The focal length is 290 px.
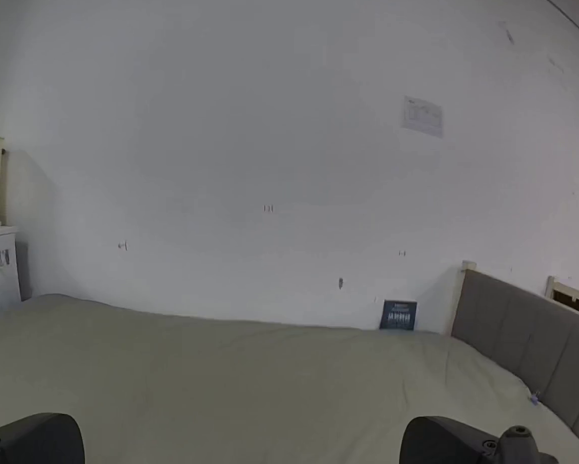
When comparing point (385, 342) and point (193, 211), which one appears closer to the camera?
point (385, 342)

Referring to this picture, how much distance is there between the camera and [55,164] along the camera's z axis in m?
1.065

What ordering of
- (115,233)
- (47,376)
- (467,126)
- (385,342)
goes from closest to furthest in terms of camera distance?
(47,376), (385,342), (115,233), (467,126)

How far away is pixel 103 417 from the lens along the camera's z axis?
41.3 cm

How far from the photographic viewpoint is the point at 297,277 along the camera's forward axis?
118.7 centimetres

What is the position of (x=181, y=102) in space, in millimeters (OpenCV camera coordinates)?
(-439, -576, 1108)

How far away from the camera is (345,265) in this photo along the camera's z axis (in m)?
1.201

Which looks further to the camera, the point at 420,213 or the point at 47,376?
the point at 420,213

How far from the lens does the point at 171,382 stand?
1.968 ft

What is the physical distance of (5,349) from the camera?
20.08 inches

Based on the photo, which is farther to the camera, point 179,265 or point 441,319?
point 441,319

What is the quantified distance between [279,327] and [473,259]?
100.3cm

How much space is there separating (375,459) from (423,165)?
1.155 m

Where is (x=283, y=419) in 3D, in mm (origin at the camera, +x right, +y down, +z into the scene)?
(-1, 405, 532)

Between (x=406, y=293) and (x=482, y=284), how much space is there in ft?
1.157

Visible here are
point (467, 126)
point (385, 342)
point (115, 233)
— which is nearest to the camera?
point (385, 342)

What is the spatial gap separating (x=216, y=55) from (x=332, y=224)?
35.44 inches

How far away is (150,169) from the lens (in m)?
1.114

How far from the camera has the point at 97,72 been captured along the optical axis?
105.7cm

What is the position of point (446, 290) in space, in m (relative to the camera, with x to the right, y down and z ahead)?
(0.764, 0.248, 1.244)

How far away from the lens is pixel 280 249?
3.856 ft

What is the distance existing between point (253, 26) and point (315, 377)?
1.420 metres

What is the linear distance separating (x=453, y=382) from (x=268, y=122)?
1.161 m
